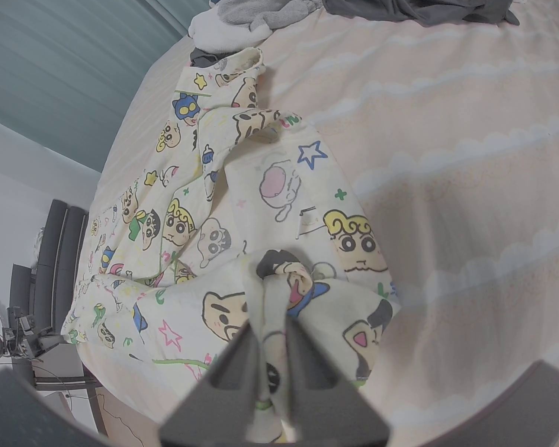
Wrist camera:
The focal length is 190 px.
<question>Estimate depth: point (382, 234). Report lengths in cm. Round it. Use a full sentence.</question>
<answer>Point (382, 234) is at a depth of 11 cm.</answer>
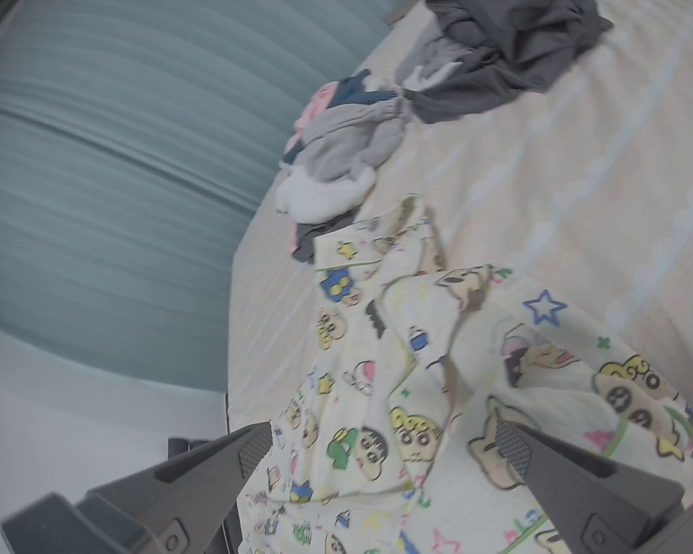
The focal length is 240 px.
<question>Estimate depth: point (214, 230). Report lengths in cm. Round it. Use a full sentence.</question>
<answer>Point (214, 230) is at a depth of 132 cm.</answer>
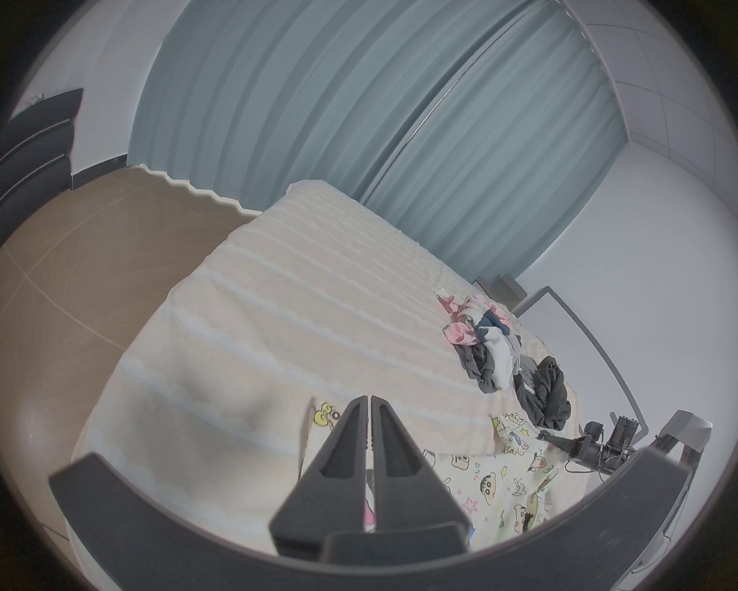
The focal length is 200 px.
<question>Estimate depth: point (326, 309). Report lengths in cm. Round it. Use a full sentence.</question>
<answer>Point (326, 309) is at a depth of 31 cm.</answer>
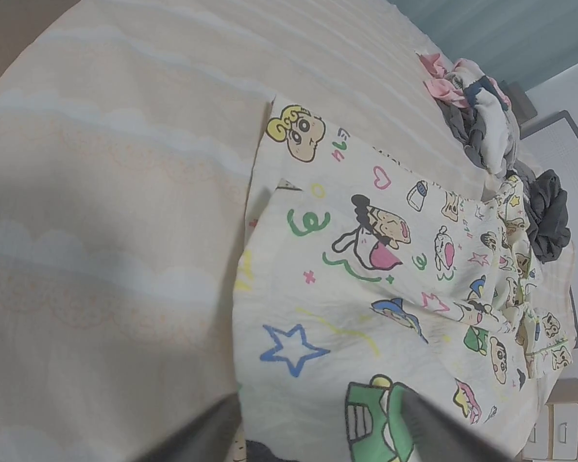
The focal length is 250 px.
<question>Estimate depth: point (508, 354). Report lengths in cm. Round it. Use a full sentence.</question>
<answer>Point (508, 354) is at a depth of 20 cm.</answer>
